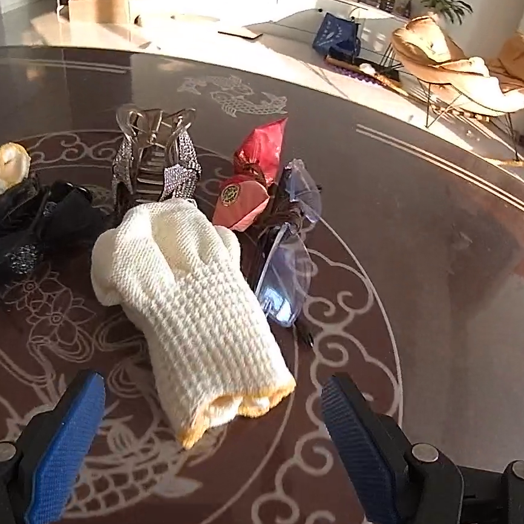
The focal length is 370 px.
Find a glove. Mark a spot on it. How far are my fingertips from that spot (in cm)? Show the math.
Where the fingertips would meet: at (212, 382), depth: about 12.9 cm
Glove: at (170, 266), depth: about 13.5 cm
Forward = object depth - fingertip depth = 13.5 - 12.9 = 0.6 cm
Right of the fingertips: about -1.5 cm
Down from the fingertips: about -4.1 cm
Distance = sqrt(forward^2 + right^2 + down^2) = sqrt(0.6^2 + (-1.5)^2 + (-4.1)^2) = 4.4 cm
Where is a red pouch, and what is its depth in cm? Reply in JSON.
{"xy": [258, 157], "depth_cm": 22.1}
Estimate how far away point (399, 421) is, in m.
0.145
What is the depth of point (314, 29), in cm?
207.6
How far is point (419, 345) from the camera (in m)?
0.171
